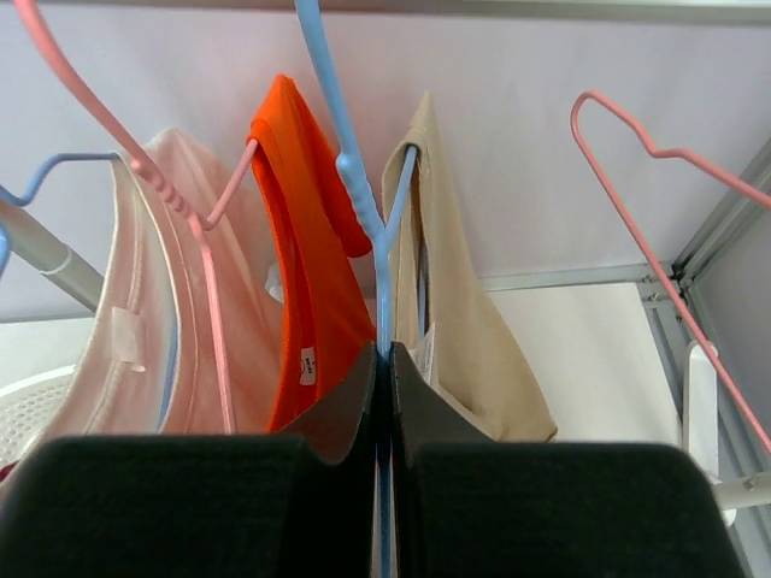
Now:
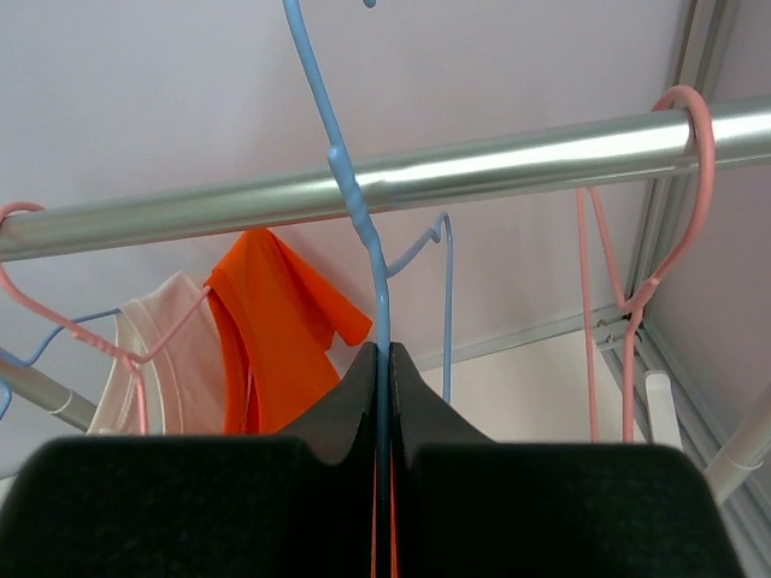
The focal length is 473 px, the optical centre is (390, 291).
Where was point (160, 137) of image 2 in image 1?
out of view
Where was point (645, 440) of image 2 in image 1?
[674, 409]
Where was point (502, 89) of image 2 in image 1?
out of view
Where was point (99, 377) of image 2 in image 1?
[83, 235]
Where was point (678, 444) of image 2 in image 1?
[712, 421]
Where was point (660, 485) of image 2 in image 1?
on the gripper
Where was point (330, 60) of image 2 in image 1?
out of view
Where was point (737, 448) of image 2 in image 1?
out of view
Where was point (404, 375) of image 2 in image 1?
on the gripper
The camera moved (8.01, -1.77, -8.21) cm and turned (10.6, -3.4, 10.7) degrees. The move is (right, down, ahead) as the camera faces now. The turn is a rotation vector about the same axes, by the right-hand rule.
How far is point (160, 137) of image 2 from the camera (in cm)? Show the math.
In image 1: out of view, so can't triangulate
Estimated depth ~ 41.9 cm
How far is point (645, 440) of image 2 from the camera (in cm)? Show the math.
In image 1: (674, 409)
Lens distortion: small
Corrected for the turn = (674, 409) rotated by (-10.6, 3.4, -10.7) degrees = (759, 449)
Disparity in x = 759 - 645 = 114 px
Pixels from centre = 759 - 390 = 369 px
Depth = (focal length * move right - pixels from centre * move ahead) / disparity = (473 * 8.01 - 369 * (-8.21)) / 114 = (3788.73 - (-3029.49)) / 114 = 6818.22 / 114 = 59.8 cm
